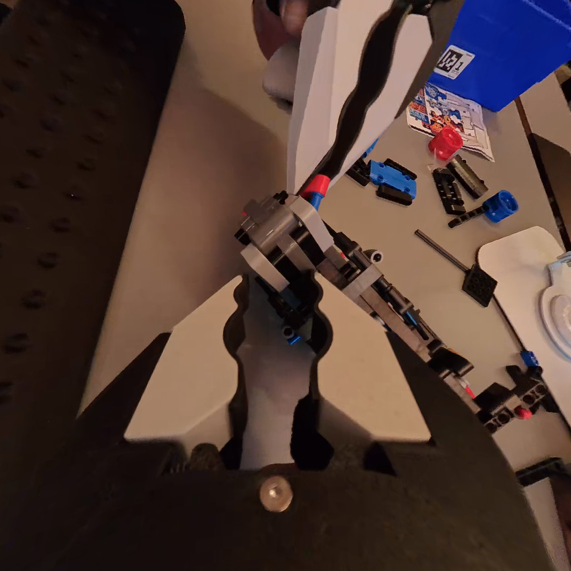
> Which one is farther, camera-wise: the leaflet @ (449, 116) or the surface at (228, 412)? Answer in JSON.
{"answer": "leaflet @ (449, 116)"}
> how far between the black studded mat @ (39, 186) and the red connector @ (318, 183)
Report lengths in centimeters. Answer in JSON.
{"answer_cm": 15.2}
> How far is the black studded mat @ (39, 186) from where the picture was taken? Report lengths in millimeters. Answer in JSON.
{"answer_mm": 153}
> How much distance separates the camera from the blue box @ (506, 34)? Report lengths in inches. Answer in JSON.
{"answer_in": 13.6}
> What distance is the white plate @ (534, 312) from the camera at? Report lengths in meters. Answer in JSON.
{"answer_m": 0.301}
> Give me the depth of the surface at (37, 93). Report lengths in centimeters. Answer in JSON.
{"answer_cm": 17.3}
